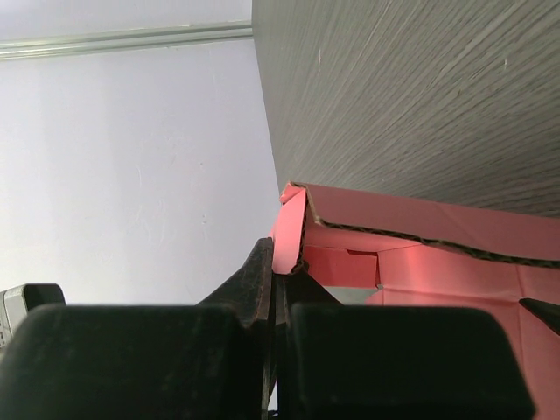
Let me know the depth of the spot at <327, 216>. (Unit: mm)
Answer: 109
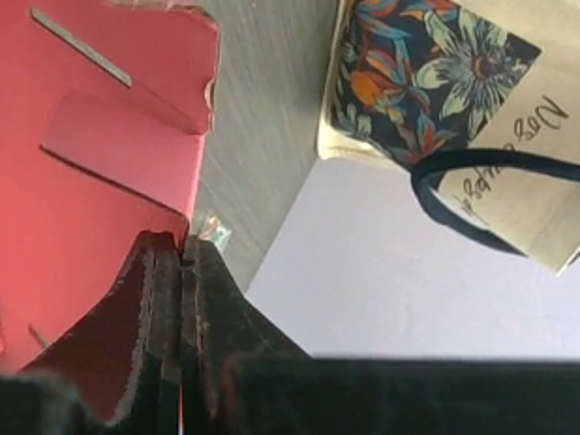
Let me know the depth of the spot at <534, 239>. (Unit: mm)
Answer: 538
